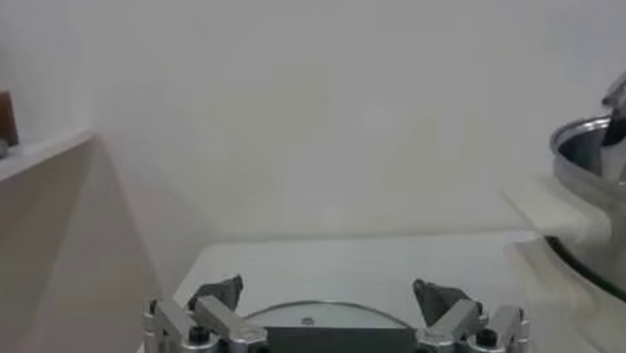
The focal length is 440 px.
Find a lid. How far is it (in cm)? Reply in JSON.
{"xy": [313, 312], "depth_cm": 51.4}
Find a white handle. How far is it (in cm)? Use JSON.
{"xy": [557, 214], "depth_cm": 28.9}
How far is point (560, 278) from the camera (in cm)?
31.7
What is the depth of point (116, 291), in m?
0.787
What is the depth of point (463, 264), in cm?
58.3
